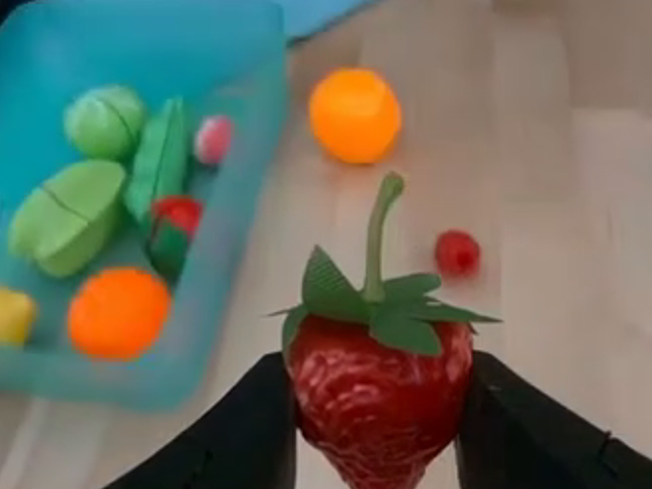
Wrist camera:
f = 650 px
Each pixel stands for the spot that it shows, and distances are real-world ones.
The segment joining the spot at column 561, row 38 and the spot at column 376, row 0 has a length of 14.4 cm.
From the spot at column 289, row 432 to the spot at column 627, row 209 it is 32.7 cm.
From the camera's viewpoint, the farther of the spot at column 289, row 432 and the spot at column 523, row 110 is the spot at column 523, row 110.
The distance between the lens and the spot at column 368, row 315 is 9.7 cm.
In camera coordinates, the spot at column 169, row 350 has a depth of 26.4 cm.
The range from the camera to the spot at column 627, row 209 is 36.0 cm.
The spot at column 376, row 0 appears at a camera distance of 51.1 cm.
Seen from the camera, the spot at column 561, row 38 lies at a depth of 45.8 cm.
